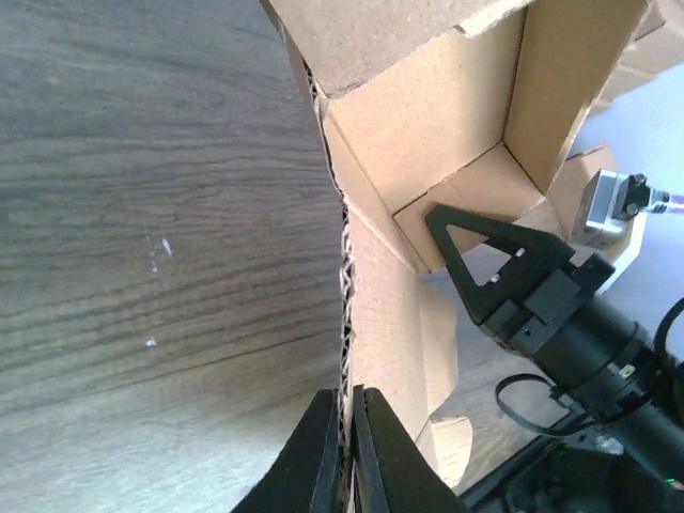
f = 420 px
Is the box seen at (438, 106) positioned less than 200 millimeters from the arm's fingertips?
Yes

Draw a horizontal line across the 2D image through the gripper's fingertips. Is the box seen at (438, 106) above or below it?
Above

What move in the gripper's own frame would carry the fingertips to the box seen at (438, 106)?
Right by 43 millimeters, up by 55 millimeters, forward by 137 millimeters

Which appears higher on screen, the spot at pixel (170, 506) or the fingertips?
The fingertips

